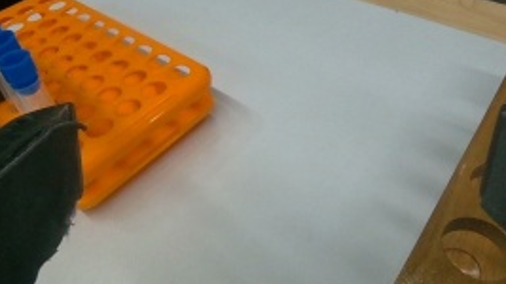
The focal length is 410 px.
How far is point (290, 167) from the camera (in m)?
0.278
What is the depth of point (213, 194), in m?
0.270
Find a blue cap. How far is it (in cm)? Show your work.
Position in the image: (14, 63)
Edge pixels: (9, 51), (30, 94)
Span in pixels = √((30 - 9)² + (94 - 51)²) = 48 px
Physical span ≈ 2.3 cm
Depth = focal length · physical span / span in pixels = 410 · 2.3 / 48 = 19.6 cm
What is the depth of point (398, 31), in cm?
37.4
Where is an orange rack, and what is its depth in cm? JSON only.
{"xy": [137, 88], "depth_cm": 28.5}
